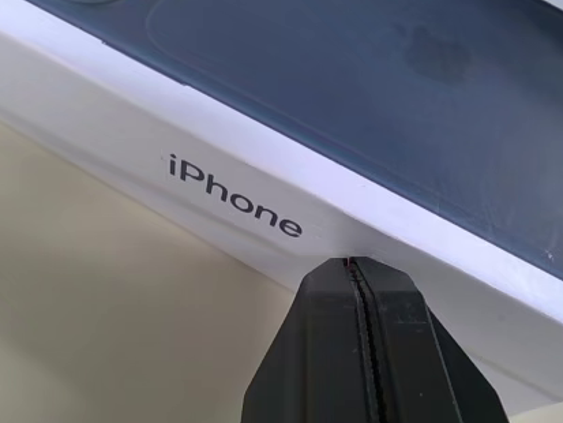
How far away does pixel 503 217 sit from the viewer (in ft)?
0.303

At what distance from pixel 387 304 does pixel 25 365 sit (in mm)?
71

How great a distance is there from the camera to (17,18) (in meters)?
0.094

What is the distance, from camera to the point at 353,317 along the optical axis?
2.95 inches

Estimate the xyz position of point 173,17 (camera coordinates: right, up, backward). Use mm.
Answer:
(-19, 35, -98)

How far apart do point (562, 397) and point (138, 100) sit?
98 millimetres

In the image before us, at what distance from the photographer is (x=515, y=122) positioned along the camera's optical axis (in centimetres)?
10.4

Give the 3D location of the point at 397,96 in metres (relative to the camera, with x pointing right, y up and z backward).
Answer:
(0.022, 0.022, -0.101)

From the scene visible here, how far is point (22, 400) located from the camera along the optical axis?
10.0cm

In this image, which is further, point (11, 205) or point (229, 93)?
point (11, 205)

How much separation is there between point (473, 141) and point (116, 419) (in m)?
0.086

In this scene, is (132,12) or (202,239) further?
(202,239)

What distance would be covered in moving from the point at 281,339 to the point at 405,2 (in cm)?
7.8

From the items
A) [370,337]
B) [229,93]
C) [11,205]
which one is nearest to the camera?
[370,337]

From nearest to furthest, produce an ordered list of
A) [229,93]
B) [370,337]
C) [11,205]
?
[370,337], [229,93], [11,205]

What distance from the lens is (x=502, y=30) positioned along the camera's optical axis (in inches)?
4.61

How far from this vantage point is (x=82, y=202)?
0.402ft

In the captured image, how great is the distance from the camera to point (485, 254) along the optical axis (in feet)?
0.287

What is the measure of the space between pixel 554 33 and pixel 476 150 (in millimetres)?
45

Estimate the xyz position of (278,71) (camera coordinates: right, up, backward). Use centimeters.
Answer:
(0.0, 2.5, -9.7)

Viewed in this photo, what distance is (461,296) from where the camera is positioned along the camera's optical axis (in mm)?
90

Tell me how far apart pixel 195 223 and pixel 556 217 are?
0.072 meters
